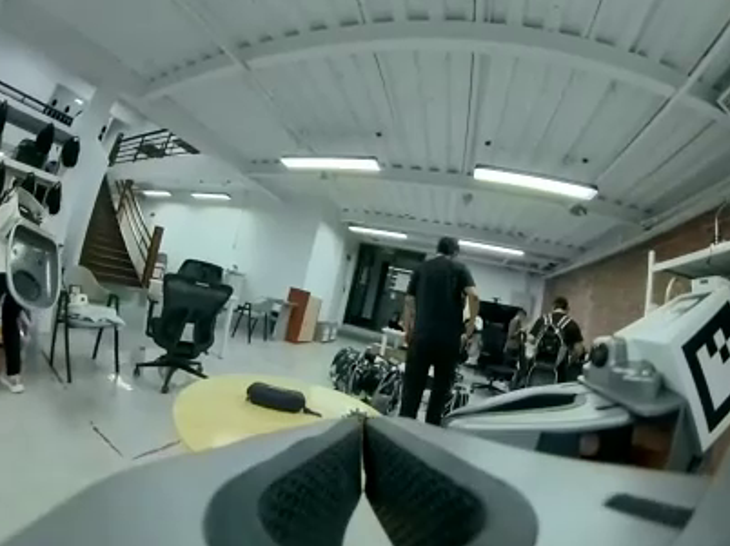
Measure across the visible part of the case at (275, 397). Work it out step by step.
Physical size ≈ 16.1 cm
Opposite edges: (246, 390), (305, 404)
Size in pixels = √((305 - 246)² + (404 - 390)²) = 61 px
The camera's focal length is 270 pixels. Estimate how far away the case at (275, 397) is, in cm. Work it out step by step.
Distance from the camera = focal length × physical size / size in pixels = 270 × 16.1 / 61 = 71.3 cm
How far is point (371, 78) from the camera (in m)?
1.993
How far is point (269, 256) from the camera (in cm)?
482.7
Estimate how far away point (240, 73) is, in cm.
208.1
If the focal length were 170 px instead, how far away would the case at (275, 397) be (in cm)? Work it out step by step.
Distance from the camera = focal length × physical size / size in pixels = 170 × 16.1 / 61 = 44.9 cm
